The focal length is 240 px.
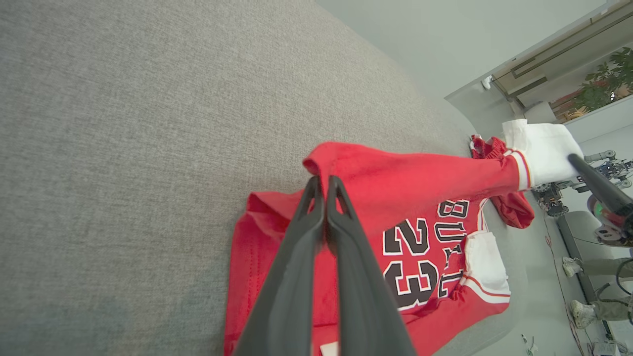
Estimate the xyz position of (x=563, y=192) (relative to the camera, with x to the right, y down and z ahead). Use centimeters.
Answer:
(240.7, 20.8, 221.0)

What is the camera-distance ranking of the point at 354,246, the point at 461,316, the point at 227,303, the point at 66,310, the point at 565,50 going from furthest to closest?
the point at 565,50, the point at 461,316, the point at 227,303, the point at 66,310, the point at 354,246

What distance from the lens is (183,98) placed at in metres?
0.154

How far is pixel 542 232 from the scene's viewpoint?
190.4 centimetres

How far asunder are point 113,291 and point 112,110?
3.74 inches

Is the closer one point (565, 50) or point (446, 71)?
point (446, 71)

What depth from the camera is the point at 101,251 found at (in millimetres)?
112

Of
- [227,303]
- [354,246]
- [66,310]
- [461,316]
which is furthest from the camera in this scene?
[461,316]

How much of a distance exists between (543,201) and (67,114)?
308.1 cm

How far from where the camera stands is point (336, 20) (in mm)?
336

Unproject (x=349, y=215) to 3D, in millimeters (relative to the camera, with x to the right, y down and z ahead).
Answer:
(12, 16, 83)

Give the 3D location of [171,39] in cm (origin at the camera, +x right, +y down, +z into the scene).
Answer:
(-9.9, -9.1, 16.3)

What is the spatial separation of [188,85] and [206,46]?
0.041 metres

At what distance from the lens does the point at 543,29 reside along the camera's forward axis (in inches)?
25.18

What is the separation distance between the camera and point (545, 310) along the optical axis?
1.394m

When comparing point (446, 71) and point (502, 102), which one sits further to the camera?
point (502, 102)

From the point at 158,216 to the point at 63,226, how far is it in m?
0.039

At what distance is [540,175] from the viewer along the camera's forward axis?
27.8cm

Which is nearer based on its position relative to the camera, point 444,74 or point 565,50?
point 444,74

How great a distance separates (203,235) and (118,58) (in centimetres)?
11.8

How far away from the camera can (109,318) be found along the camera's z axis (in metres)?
0.108

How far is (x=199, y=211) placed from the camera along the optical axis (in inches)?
5.55

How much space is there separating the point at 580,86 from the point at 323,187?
4.436m
